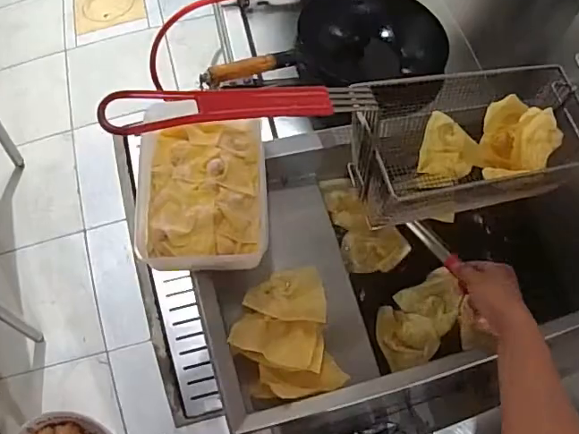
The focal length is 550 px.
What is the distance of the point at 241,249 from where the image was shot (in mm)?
717

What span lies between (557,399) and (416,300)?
35.8 centimetres

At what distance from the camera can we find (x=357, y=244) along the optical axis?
0.870 meters

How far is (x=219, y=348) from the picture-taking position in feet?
2.241

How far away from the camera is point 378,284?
33.44 inches

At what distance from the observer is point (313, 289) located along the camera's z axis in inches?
30.63

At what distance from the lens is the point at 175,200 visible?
0.715 meters

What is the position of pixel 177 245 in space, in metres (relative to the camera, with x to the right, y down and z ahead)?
(-0.140, 0.035, 0.682)

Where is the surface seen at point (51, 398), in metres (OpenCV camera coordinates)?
(-0.716, 0.527, 1.463)

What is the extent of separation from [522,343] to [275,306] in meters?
0.330

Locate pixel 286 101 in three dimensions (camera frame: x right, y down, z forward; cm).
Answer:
(-0.3, -10.8, 50.7)

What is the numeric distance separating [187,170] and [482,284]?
413 millimetres

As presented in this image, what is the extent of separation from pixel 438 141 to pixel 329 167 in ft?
0.778

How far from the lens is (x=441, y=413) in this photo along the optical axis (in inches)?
59.73

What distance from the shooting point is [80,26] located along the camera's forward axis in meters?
2.120

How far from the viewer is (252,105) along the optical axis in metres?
0.494
